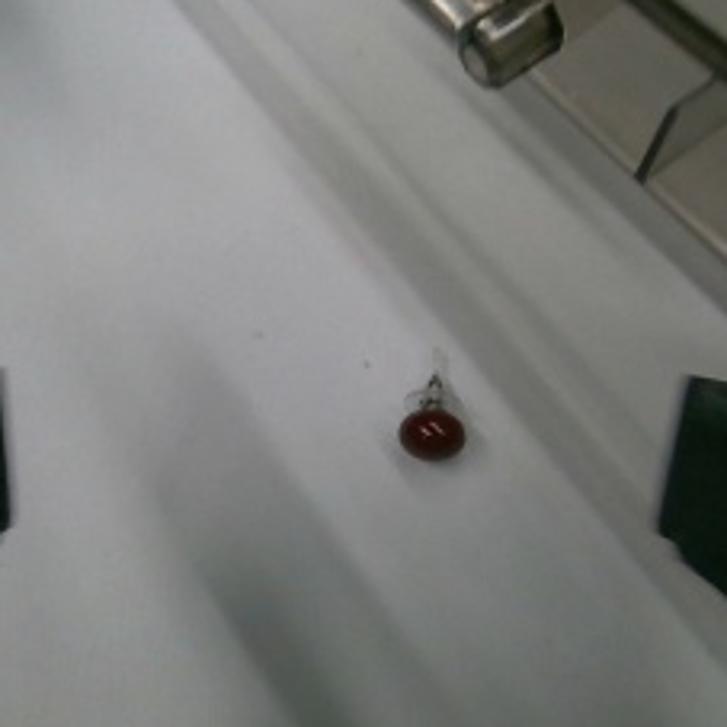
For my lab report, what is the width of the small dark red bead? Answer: The physical width of the small dark red bead comes out to 1.0cm.
